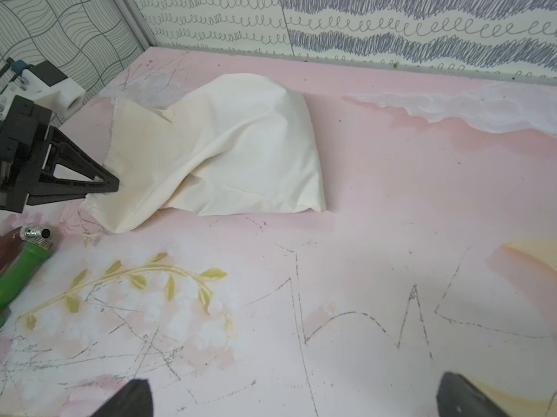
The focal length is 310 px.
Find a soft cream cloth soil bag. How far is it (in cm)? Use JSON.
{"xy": [220, 155], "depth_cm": 34.4}
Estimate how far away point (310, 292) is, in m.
0.280
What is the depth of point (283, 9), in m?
0.481
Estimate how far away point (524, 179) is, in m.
0.287
